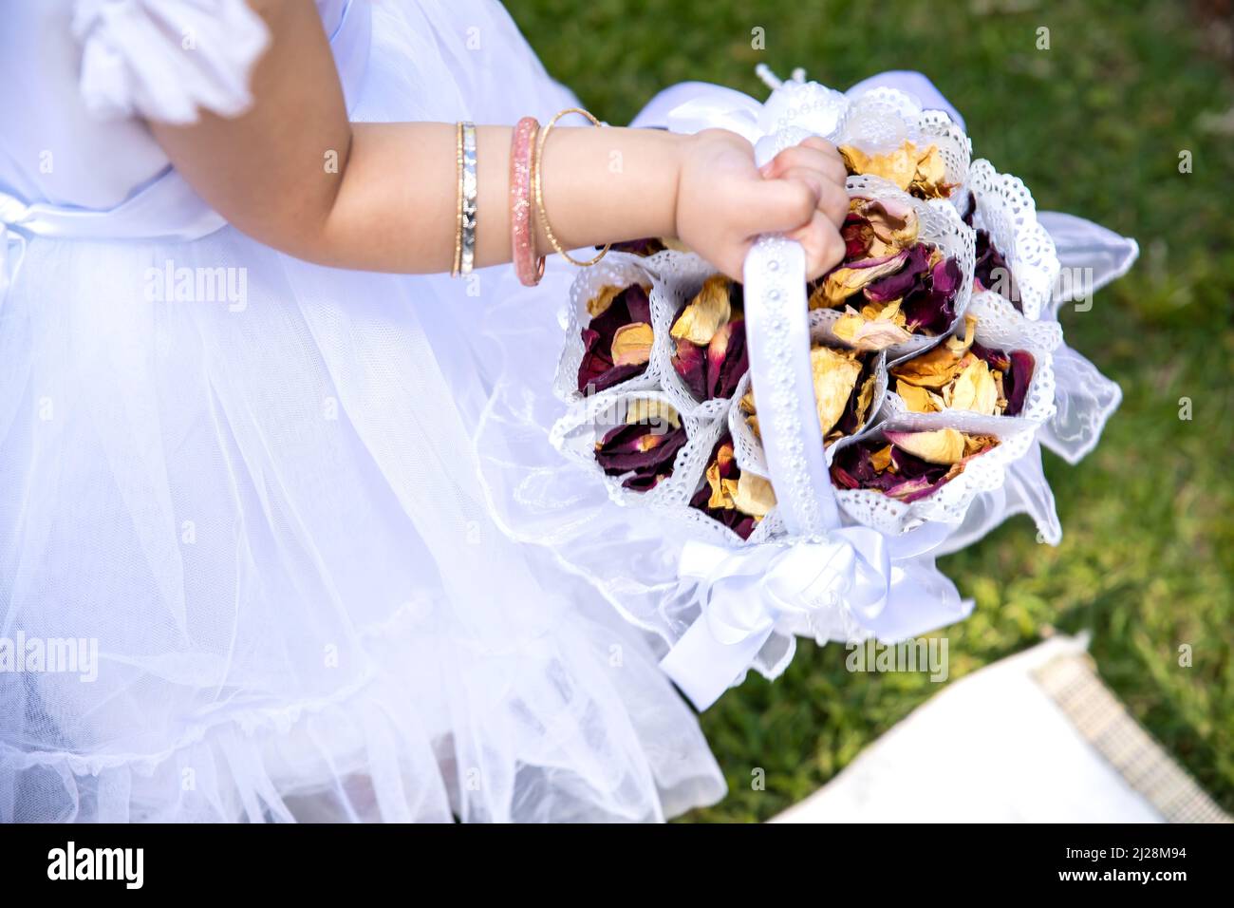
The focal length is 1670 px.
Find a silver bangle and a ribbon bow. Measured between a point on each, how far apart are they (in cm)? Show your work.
Silver bangle: at (468, 198), depth ≈ 53.1 cm
Ribbon bow: at (798, 598), depth ≈ 52.7 cm
Offset across the image ≈ 16.4 cm
Depth offset = 53.1 - 52.7 = 0.4 cm
Total distance = √(offset across the image² + depth offset²) = √(16.4² + 0.4²) = 16.4 cm
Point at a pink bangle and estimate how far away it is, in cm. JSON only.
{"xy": [523, 204], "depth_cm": 53.0}
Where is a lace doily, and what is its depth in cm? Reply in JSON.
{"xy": [948, 492], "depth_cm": 52.1}
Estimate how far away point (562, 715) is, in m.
0.683
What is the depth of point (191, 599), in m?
0.595
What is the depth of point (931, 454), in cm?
52.7
